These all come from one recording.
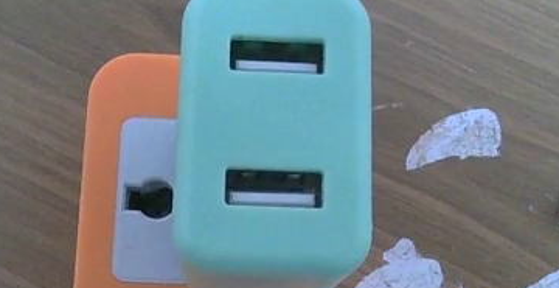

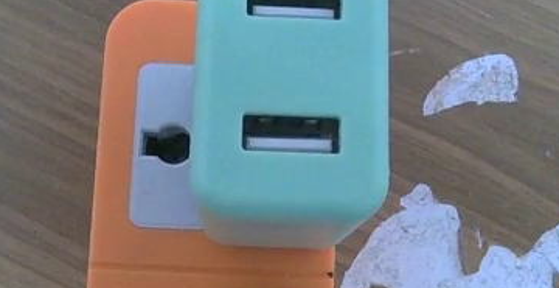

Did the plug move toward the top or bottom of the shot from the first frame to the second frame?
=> Top
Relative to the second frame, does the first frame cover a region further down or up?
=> Up
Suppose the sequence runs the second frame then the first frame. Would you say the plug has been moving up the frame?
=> No
